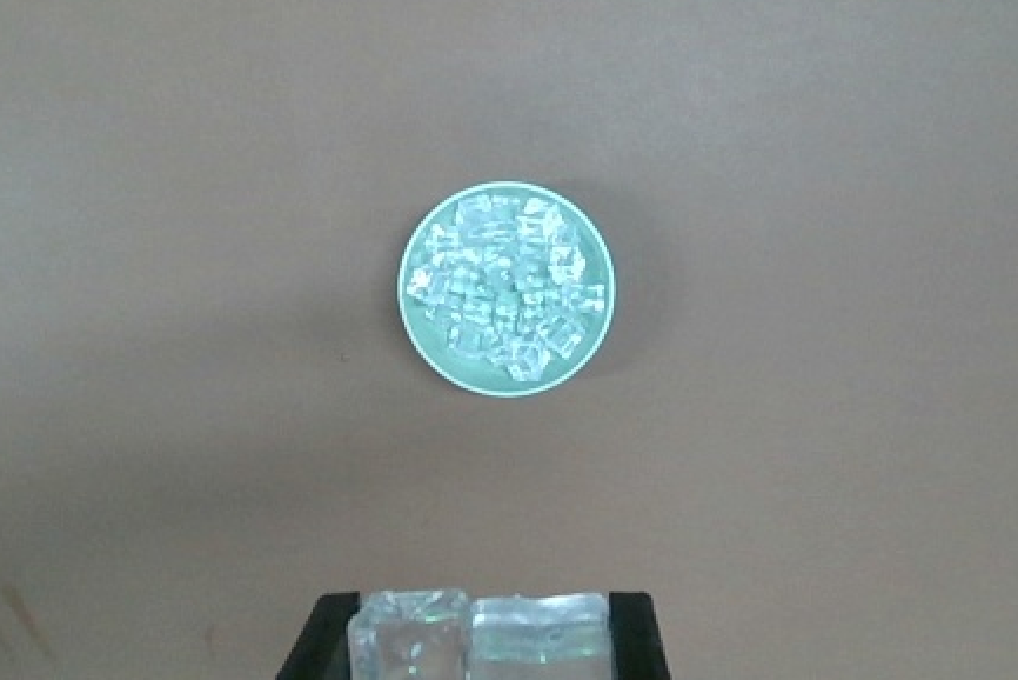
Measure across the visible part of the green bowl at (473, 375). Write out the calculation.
Physical span ≈ 13.4 cm
Edge pixels: (506, 182), (506, 396)
Span in pixels = 396 - 182 = 214 px
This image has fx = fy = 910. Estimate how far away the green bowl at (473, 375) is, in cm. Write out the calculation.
Distance = focal length * physical span / span in pixels = 910 * 13.4 / 214 = 57.0 cm
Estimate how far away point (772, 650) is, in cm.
65.5
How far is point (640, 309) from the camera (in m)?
0.618
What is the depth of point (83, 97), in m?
0.598
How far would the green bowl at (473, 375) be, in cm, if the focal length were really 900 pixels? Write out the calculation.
Distance = focal length * physical span / span in pixels = 900 * 13.4 / 214 = 56.4 cm
